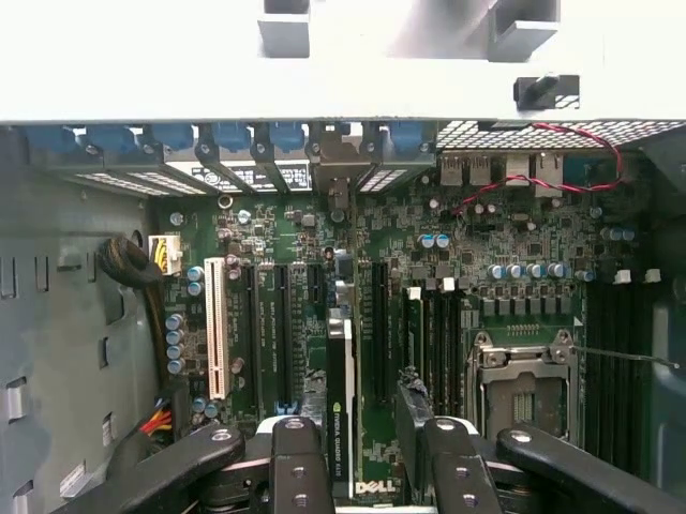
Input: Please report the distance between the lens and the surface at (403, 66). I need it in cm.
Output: around 11.6cm
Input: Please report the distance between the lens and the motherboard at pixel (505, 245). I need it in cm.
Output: around 27.4cm
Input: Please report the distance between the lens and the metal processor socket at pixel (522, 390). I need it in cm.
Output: around 27.8cm
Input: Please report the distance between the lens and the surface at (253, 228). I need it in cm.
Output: around 26.6cm
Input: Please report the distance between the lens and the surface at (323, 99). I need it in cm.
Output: around 11.6cm
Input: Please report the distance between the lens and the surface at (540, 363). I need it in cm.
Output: around 27.5cm
